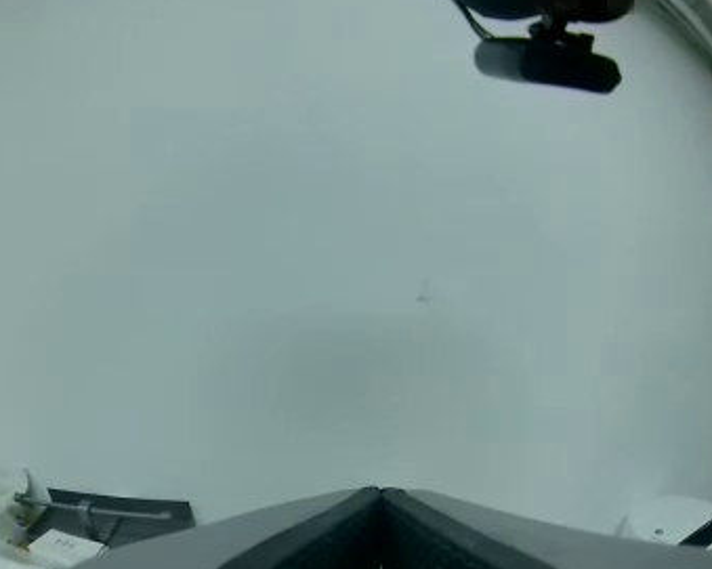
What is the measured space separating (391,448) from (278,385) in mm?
219

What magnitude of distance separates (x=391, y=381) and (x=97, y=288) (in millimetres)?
517

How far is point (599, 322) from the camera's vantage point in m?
0.58

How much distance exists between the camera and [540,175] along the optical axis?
598 millimetres

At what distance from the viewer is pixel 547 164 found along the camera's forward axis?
0.60m

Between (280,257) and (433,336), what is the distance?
0.927 feet

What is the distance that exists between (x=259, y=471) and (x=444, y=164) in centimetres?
62.5

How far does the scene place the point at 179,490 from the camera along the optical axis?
42.7 centimetres

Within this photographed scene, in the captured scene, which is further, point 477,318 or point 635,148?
point 635,148

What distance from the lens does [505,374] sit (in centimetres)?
52.7

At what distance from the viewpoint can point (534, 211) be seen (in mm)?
582

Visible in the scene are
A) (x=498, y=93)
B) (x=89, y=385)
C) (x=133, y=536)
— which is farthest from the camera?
(x=498, y=93)

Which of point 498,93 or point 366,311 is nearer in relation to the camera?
point 366,311

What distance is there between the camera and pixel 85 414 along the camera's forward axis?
41.9 centimetres

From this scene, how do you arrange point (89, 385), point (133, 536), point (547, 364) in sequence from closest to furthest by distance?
point (133, 536) → point (89, 385) → point (547, 364)

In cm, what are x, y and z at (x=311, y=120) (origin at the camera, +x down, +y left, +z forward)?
(-28.9, 7.7, 53.9)

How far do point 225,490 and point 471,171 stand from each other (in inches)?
28.24

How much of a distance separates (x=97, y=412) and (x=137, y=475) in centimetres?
12.8

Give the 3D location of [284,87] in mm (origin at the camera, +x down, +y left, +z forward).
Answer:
(-362, 128, 542)

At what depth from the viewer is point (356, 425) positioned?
48.2 centimetres

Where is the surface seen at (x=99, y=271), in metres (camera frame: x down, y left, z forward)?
(-0.035, 0.426, 0.455)

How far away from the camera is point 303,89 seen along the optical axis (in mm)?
546
